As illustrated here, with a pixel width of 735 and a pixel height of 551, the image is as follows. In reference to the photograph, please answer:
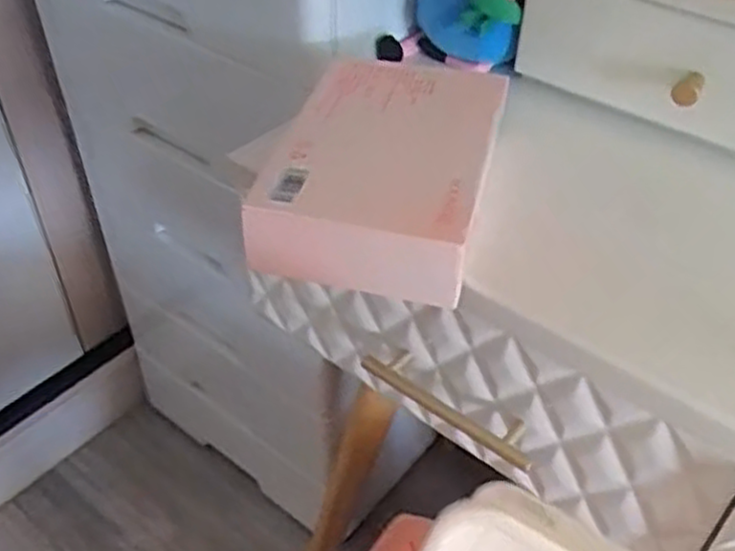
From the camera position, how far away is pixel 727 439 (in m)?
0.398

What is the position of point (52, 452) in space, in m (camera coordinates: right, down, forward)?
(-0.501, 0.282, 1.206)

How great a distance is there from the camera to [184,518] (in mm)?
1191

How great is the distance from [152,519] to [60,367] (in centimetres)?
28.4

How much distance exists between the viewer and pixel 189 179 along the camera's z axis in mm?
886

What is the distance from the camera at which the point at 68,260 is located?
1191 millimetres

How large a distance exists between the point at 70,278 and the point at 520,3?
0.873 meters

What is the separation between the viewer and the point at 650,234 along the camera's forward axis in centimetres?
59.2

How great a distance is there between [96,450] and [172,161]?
1.950 feet

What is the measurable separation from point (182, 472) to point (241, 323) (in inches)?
11.72

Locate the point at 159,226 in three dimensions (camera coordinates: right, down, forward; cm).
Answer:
(-26.8, -6.3, 97.7)

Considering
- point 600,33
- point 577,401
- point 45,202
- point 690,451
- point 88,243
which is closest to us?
point 690,451

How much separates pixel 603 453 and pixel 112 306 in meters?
1.015

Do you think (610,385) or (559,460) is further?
(559,460)

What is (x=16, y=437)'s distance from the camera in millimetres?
1154

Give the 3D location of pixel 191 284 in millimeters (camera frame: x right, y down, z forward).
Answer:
(-252, 13, 1092)

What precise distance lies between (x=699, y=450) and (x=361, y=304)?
0.249m

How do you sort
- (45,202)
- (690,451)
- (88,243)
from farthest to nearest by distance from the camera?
(88,243)
(45,202)
(690,451)

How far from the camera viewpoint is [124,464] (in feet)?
4.023

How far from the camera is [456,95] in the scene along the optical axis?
531 mm

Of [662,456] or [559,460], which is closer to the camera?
[662,456]

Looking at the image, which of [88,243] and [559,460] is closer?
[559,460]

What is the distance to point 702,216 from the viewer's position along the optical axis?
580 millimetres
